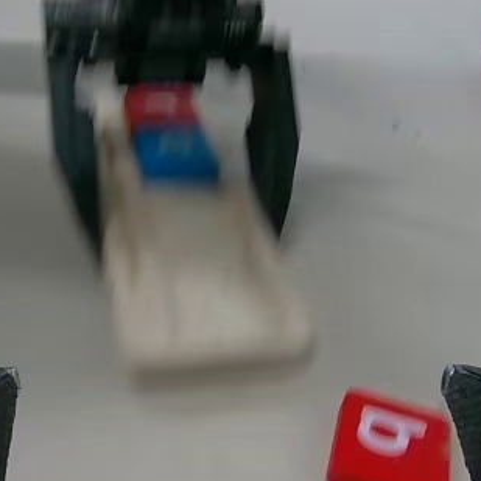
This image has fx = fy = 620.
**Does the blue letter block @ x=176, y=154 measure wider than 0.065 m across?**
No.

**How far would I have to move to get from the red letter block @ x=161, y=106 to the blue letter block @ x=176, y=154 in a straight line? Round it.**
About 0.03 m.

